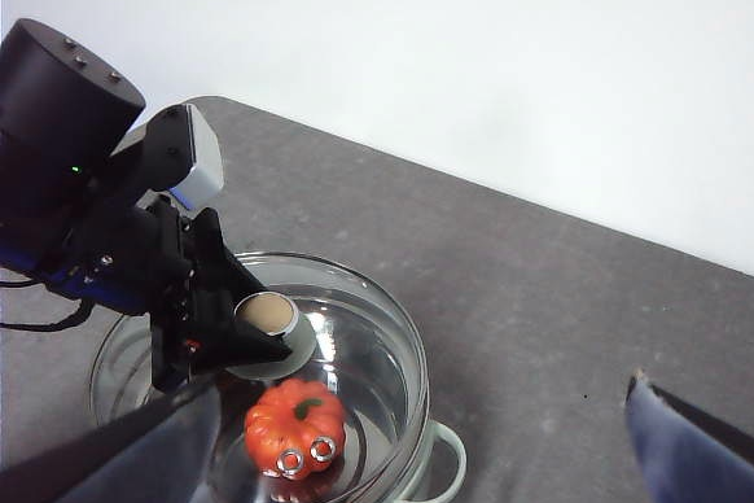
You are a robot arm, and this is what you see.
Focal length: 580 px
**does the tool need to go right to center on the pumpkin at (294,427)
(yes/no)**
No

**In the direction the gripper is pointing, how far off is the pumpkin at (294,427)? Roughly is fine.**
10 in

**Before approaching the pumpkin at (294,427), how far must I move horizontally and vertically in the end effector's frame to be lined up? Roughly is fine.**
4 in left and 8 in down

